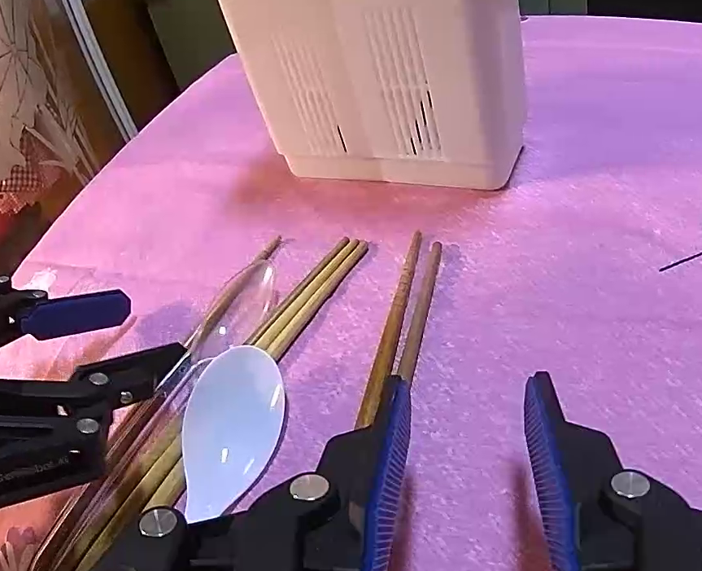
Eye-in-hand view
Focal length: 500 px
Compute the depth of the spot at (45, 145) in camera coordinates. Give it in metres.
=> 0.829 metres or so.
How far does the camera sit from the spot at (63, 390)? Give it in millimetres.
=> It's about 154 millimetres away.
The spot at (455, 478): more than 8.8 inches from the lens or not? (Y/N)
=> N
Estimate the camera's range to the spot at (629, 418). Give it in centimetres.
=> About 13.8 centimetres from the camera.
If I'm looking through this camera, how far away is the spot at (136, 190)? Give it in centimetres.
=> The depth is 35.2 centimetres.
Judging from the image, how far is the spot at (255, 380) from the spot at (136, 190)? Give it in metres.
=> Somewhere around 0.239 metres.
